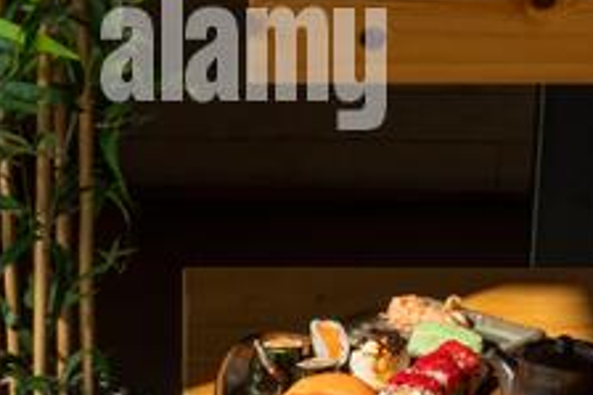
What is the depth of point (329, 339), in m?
2.236
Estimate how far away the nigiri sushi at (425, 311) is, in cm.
233.2
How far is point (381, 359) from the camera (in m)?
2.188
